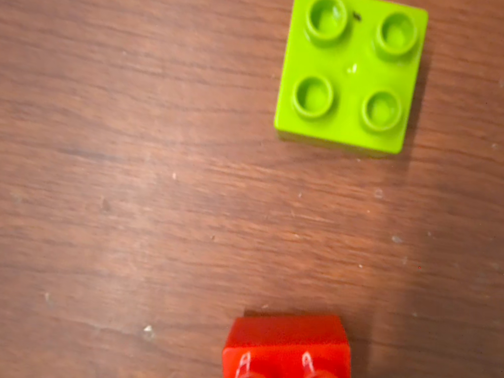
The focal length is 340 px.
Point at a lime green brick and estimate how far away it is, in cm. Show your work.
Pixel: (354, 49)
Edges: (284, 57), (415, 81)
Apparent span = √((415 − 284)² + (81 − 57)²) = 133 px
Physical span ≈ 3.1 cm
Depth = focal length × physical span ÷ apparent span = 340 × 3.1 ÷ 133 = 7.9 cm
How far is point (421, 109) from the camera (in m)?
0.10
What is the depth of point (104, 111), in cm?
9.8
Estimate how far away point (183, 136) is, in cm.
9.9
